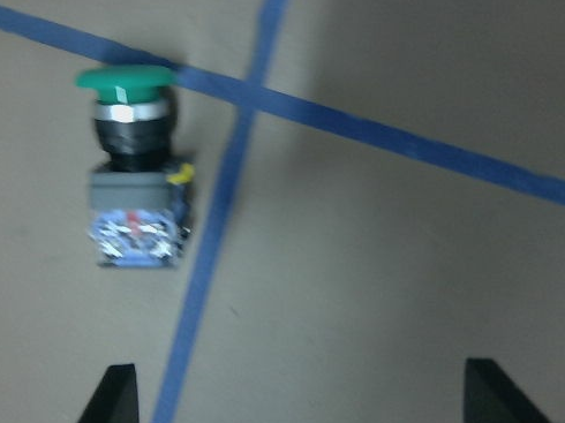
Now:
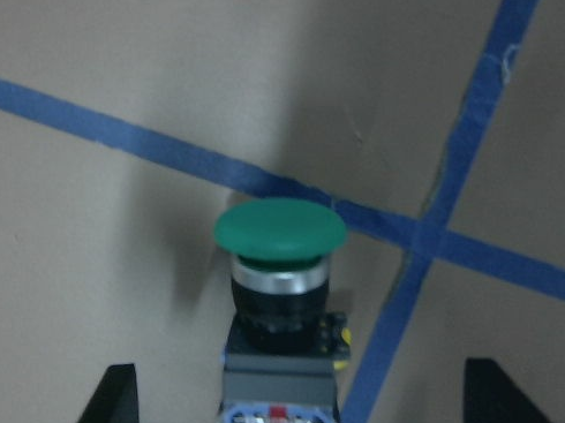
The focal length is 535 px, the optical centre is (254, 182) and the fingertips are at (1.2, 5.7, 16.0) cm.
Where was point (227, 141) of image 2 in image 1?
[95, 24]
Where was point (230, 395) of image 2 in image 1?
[96, 207]
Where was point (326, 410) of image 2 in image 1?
[167, 214]
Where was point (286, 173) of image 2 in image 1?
[140, 47]
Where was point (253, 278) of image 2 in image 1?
[106, 111]
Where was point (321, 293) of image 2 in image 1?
[162, 126]
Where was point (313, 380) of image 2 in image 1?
[156, 191]
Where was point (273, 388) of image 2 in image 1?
[128, 199]
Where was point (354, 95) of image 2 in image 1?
out of view
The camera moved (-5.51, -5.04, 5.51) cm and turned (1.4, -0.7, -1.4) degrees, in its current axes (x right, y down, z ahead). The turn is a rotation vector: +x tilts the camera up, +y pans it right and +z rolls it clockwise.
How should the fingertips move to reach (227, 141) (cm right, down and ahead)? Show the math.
Match in image 1: (95, 24)
Lens distortion: small
With the camera's turn undone = (95, 24) rotated by (-1.4, 0.7, 1.4) degrees = (107, 35)
Parallax in x = 107 - 227 = -120 px
Pixels from centre = 107 - 254 = -147 px
Depth = (focal length · move right - pixels from centre · move ahead) / parallax = (535 · (-5.51) - (-147) · 5.51) / (-120) = (-2947.85 - (-809.97)) / (-120) = -2137.88 / (-120) = 17.8 cm
Right of the camera = (x - centre x) · depth / focal length = (227 - 254) · 17.8 / 535 = -0.9 cm
Down from the camera = (y - centre y) · depth / focal length = (141 - 182) · 17.8 / 535 = -1.4 cm
Offset = (right, down, depth) - fingertips = (-0.9, -1.4, 17.8) - (1.2, 5.7, 16.0) = (-2.1, -7.1, 1.8) cm
Would the fingertips close on that exact spot? no
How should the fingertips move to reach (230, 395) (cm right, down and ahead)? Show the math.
Match in image 1: (96, 207)
Lens distortion: small
With the camera's turn undone = (96, 207) rotated by (-1.4, 0.7, 1.4) degrees = (102, 216)
Parallax in y = 216 - 395 = -179 px
Pixels from centre = 216 - 182 = 34 px
Depth = (focal length · move down - pixels from centre · move ahead) / parallax = (535 · (-5.04) - 34 · 5.51) / (-179) = (-2696.4 - 187.34) / (-179) = -2883.74 / (-179) = 16.1 cm
Right of the camera = (x - centre x) · depth / focal length = (230 - 254) · 16.1 / 535 = -0.7 cm
Down from the camera = (y - centre y) · depth / focal length = (395 - 182) · 16.1 / 535 = 6.4 cm
Offset = (right, down, depth) - fingertips = (-0.7, 6.4, 16.1) - (1.2, 5.7, 16.0) = (-1.9, 0.7, 0.1) cm
Would the fingertips close on that exact spot? yes
